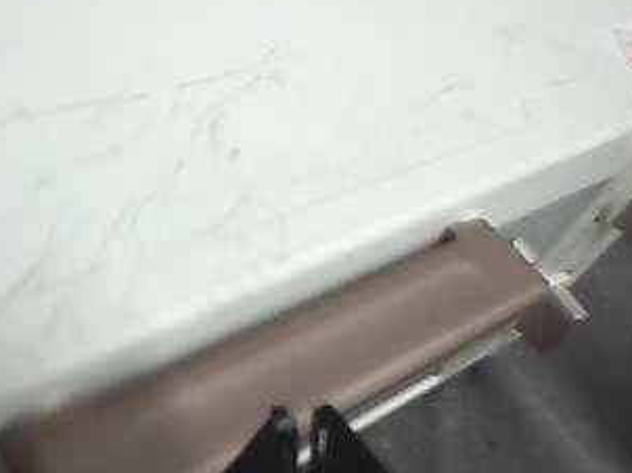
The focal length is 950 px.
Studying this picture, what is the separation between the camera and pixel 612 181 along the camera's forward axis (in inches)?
12.40

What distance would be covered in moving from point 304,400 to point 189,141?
0.208 ft

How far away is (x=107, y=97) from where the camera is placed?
212 millimetres

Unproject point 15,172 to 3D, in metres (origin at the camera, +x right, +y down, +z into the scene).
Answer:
(-0.061, -0.013, 0.191)

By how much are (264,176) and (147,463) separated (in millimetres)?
69

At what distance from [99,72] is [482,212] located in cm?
10.5

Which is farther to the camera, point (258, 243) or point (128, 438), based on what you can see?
point (258, 243)

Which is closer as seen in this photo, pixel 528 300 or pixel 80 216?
pixel 80 216

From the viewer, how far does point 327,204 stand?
0.216 m

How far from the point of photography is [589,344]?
512 millimetres

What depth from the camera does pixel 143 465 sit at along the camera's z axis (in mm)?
178

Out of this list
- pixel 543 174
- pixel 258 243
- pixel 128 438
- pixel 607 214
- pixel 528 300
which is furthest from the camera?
pixel 607 214

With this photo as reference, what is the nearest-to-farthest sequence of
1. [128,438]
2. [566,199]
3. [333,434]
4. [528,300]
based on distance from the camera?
[333,434] < [128,438] < [528,300] < [566,199]

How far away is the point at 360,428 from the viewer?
0.415m

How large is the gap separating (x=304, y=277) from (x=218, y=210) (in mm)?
24

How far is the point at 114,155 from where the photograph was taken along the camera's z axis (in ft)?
0.665

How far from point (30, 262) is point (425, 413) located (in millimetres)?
298

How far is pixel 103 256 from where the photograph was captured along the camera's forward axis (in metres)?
0.187

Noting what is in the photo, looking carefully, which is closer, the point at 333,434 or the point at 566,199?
the point at 333,434

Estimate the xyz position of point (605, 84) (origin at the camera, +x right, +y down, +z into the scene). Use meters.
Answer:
(0.087, -0.046, 0.286)

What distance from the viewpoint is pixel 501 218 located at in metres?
0.267

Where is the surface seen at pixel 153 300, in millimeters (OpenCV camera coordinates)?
(-32, 12, 186)

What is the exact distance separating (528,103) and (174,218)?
117 millimetres
